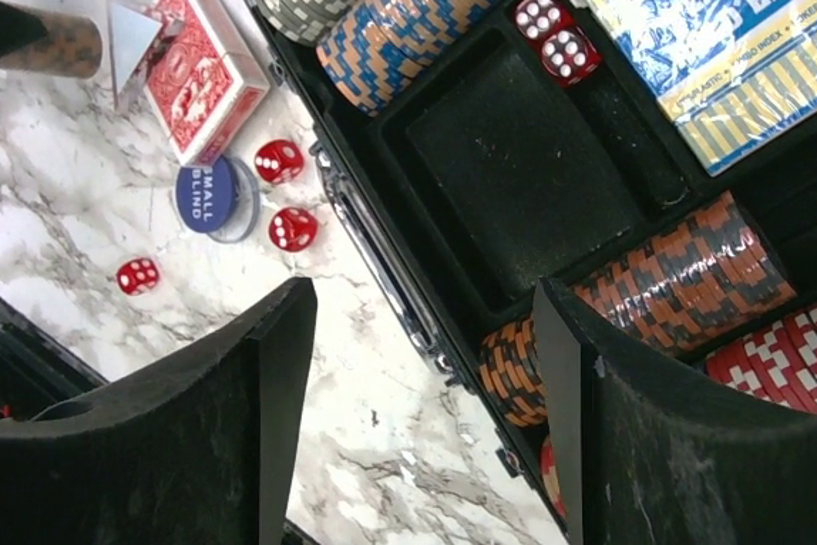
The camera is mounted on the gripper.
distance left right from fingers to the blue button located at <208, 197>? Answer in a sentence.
It comes to 12.9 cm left.
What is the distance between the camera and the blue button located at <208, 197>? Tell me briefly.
Close to 34.3 cm.
